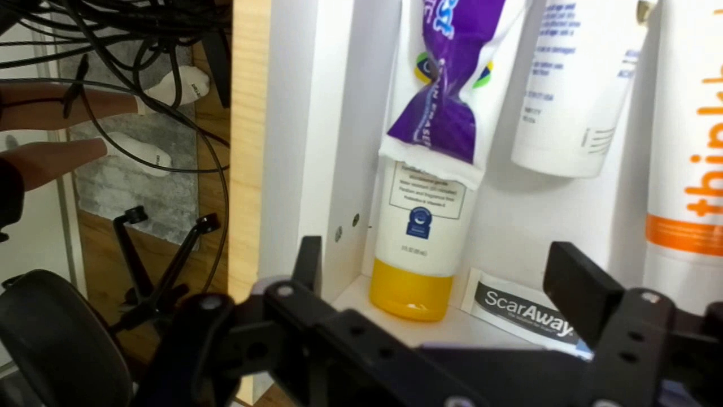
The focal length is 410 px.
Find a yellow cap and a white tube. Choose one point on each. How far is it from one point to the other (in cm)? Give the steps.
Yellow cap: at (410, 294), depth: about 22.1 cm
White tube: at (593, 31), depth: about 14.9 cm
Offset in the image plane: about 12.4 cm
Depth offset = 22.1 - 14.9 = 7.2 cm
Total distance = sqrt(offset in the image plane^2 + depth offset^2) = sqrt(12.4^2 + 7.2^2) = 14.3 cm
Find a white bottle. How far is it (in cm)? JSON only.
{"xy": [684, 259], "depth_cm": 16.2}
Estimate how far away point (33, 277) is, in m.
1.04
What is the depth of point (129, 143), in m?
1.38
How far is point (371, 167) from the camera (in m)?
0.23
